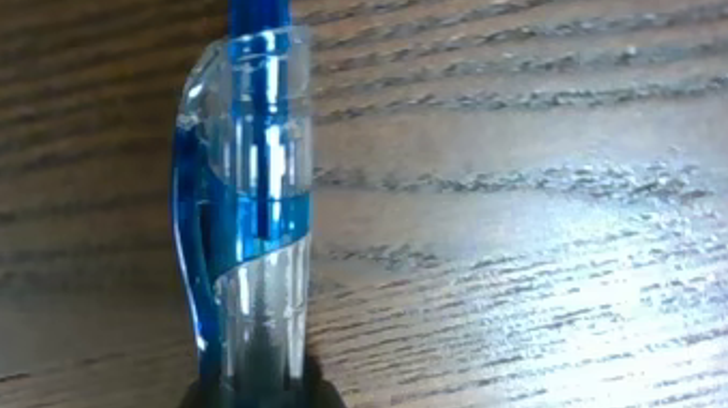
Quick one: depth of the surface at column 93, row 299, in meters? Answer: 0.087
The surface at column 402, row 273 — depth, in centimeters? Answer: 9.2
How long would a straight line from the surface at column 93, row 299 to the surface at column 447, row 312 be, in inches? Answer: 1.8
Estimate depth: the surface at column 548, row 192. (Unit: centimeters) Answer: 9.1
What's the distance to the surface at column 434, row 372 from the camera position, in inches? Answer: 3.9
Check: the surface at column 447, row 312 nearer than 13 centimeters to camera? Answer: yes
